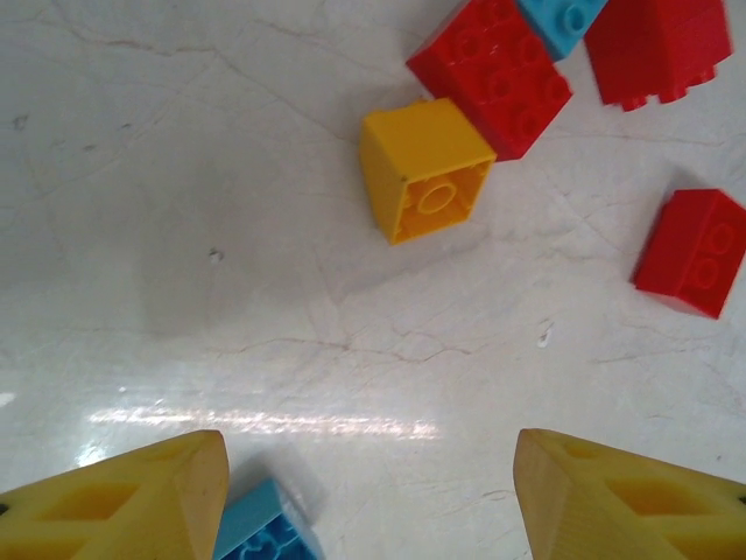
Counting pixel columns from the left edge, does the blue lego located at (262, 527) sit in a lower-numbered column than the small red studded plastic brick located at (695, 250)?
yes
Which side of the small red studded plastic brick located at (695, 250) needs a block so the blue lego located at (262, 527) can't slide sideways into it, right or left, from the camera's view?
left
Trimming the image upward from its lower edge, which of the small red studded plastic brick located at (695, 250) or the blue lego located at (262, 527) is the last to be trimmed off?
the small red studded plastic brick
